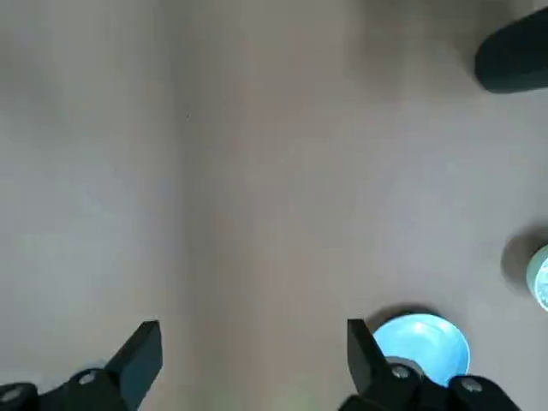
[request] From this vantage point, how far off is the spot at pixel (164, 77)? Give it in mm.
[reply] 528
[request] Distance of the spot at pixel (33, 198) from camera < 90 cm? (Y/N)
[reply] Y
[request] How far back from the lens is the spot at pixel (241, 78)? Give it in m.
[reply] 0.525
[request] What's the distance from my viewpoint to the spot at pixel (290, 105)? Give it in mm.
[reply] 532
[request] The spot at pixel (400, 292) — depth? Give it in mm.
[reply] 598
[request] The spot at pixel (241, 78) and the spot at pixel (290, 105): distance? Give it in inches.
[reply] 3.5
